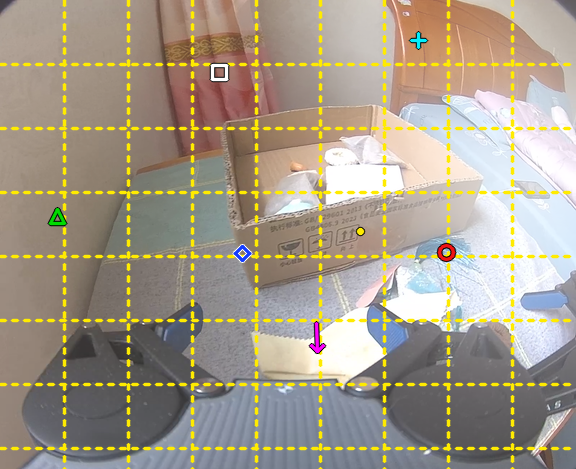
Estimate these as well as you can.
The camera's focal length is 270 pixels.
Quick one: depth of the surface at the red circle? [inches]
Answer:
Around 10.0 inches.
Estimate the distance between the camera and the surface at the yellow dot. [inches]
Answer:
I'd say 8.7 inches.
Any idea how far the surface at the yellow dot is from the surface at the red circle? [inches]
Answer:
roughly 4.7 inches
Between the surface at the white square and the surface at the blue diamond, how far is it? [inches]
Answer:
Roughly 27.4 inches.
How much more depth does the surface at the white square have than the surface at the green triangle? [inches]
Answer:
It's 17.5 inches farther away.
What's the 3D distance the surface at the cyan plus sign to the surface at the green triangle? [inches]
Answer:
Around 53.0 inches, point to point.
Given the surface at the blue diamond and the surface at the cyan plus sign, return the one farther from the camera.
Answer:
That's the surface at the cyan plus sign.
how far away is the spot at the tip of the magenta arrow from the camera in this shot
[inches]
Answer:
Its depth is about 7.5 inches.
